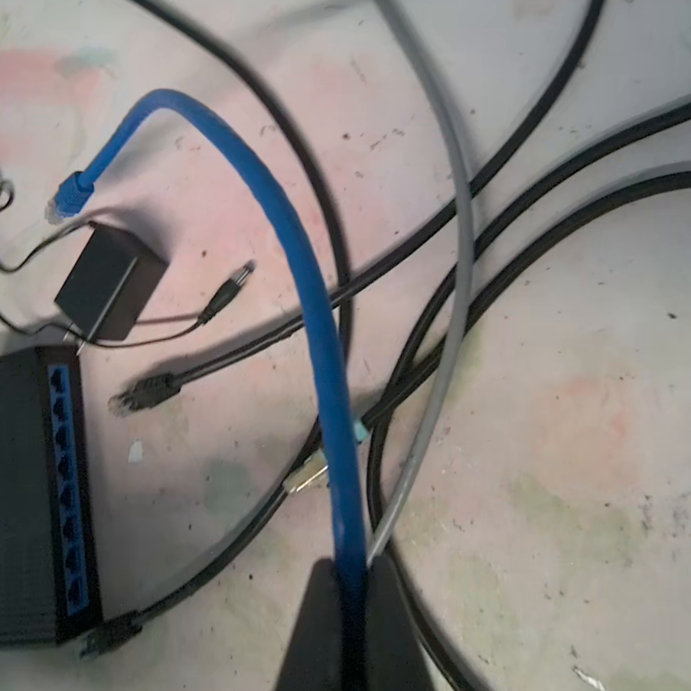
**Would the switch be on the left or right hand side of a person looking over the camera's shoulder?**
Left.

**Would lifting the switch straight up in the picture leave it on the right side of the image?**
No.

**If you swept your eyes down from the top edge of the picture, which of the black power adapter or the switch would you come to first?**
The black power adapter.

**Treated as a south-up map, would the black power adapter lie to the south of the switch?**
Yes.

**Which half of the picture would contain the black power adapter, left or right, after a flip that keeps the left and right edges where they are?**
Left.

